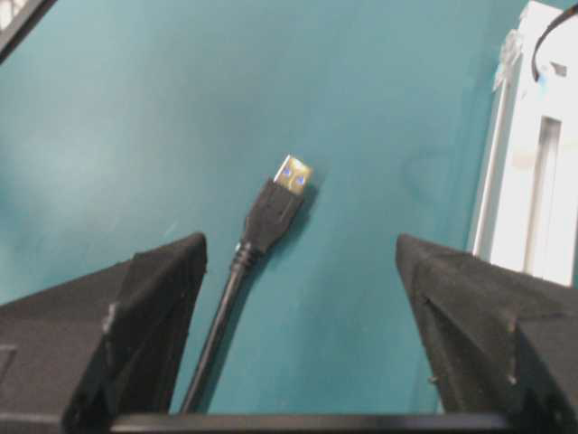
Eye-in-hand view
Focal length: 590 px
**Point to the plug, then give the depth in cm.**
(274, 214), 21.9 centimeters

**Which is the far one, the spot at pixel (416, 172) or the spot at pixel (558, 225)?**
spot at pixel (416, 172)

